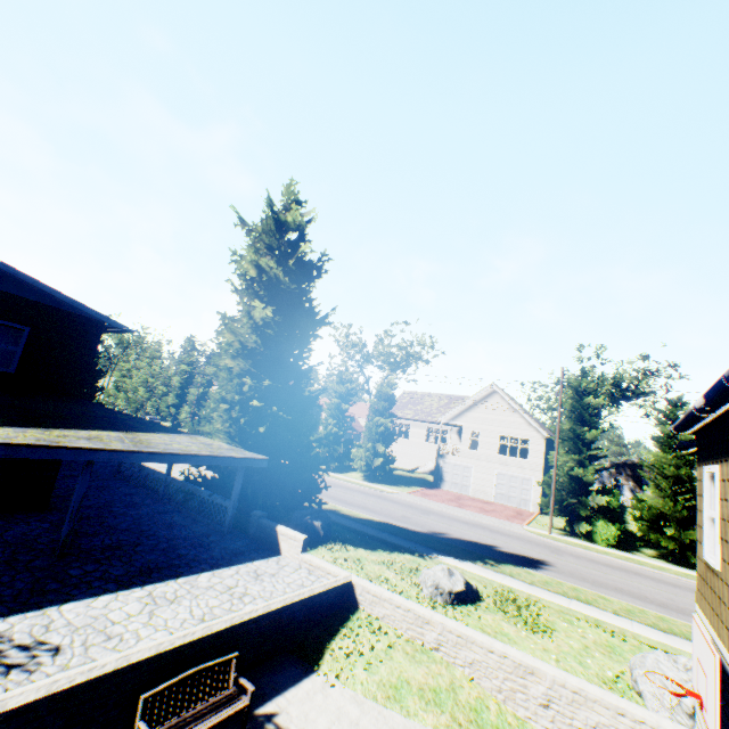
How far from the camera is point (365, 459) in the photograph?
36.4m

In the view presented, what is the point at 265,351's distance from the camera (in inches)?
605

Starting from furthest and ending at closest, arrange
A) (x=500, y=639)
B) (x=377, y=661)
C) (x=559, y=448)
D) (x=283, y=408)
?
(x=559, y=448), (x=283, y=408), (x=500, y=639), (x=377, y=661)

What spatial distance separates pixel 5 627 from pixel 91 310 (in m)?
10.1

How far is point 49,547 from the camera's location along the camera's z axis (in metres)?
10.1

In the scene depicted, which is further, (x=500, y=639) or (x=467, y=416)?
(x=467, y=416)

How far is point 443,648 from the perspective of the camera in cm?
914

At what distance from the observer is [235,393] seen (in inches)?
630

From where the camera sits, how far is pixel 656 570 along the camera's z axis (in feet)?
66.1

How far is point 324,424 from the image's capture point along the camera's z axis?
131 feet

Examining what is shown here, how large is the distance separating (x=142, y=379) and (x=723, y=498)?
75.5 meters

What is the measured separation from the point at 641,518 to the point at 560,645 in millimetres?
20071

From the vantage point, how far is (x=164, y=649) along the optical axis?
21.0ft

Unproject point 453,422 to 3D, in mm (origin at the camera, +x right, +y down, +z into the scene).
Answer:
(9391, 6041, 38281)

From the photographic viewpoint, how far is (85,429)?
10.7 m

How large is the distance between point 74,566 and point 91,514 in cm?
475

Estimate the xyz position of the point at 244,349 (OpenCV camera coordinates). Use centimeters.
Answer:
(-527, -67, 1598)

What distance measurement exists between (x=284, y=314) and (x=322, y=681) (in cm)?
1264

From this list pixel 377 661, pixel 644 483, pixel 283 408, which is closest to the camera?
pixel 377 661

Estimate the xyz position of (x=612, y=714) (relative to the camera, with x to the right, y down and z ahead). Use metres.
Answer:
(4.90, 6.92, 7.20)

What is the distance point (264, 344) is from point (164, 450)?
602cm

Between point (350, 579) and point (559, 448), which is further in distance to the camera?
point (559, 448)

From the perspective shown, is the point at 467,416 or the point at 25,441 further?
the point at 467,416
